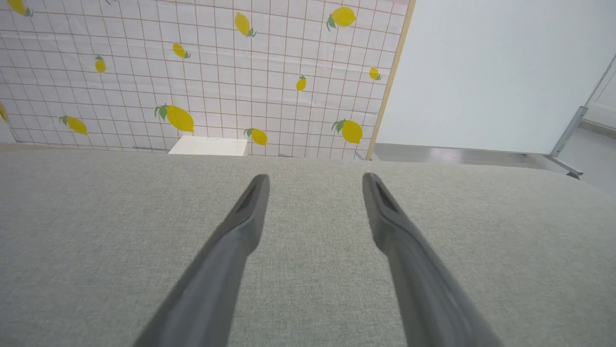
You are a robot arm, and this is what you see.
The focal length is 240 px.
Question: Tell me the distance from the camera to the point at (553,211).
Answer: 296 millimeters.

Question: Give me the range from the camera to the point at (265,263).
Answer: 179 millimeters.

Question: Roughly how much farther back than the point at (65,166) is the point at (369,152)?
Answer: 576 millimeters.

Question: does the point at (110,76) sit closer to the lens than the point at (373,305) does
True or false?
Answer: False.

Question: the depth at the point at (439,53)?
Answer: 847 millimeters.

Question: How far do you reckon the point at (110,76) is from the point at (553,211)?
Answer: 973 millimeters.

